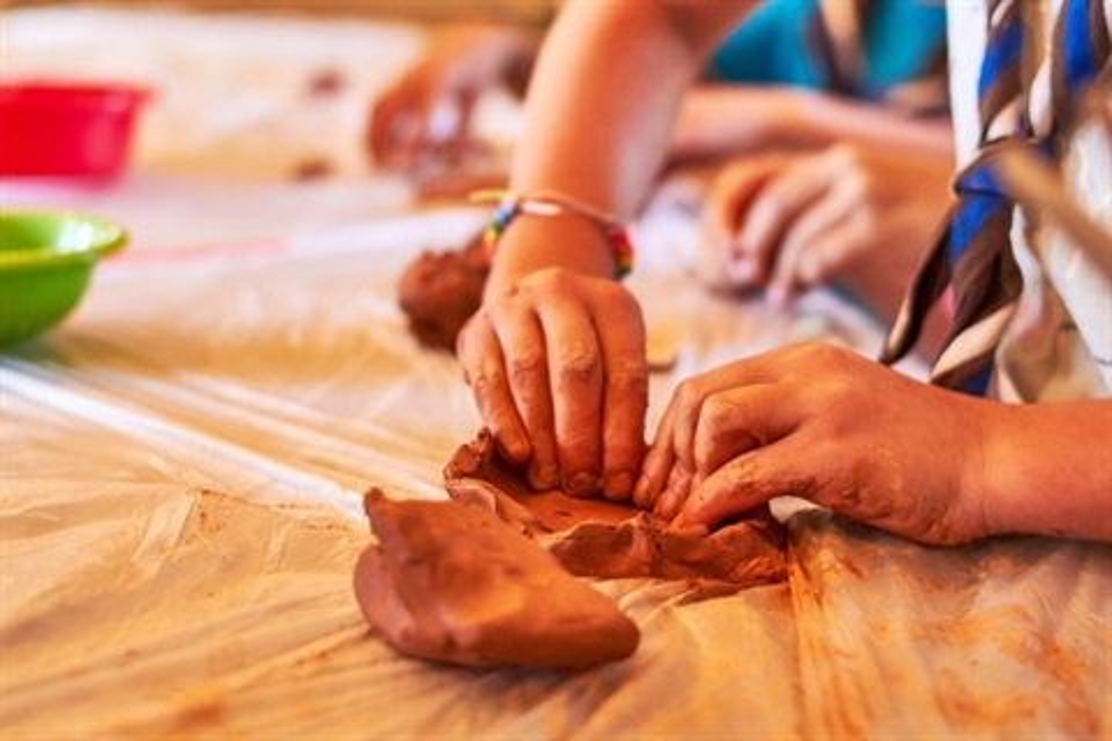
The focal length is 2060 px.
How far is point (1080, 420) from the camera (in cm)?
59.7
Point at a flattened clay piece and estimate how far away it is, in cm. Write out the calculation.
Position in the image: (619, 531)
Edge pixels: (445, 482), (786, 575)
Size in the image = sqrt((786 - 445)^2 + (575 - 482)^2) = 353 px
Actual size ≈ 10.4 cm
Distance = focal length * actual size / size in the image = 2060 * 10.4 / 353 = 60.7 cm
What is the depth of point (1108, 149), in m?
0.67
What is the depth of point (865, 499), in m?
0.61
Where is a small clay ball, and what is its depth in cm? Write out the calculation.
Position in the image: (443, 292)
Edge pixels: (418, 339), (476, 237)
Size in the image = sqrt((476 - 418)^2 + (339 - 237)^2) = 117 px
Actual size ≈ 4.9 cm
Distance = focal length * actual size / size in the image = 2060 * 4.9 / 117 = 86.3 cm
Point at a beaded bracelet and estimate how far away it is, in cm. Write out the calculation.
Position in the image: (550, 211)
Edge pixels: (471, 197), (631, 241)
Size in the image = sqrt((631 - 471)^2 + (241 - 197)^2) = 166 px
Actual size ≈ 6.5 cm
Distance = focal length * actual size / size in the image = 2060 * 6.5 / 166 = 80.7 cm
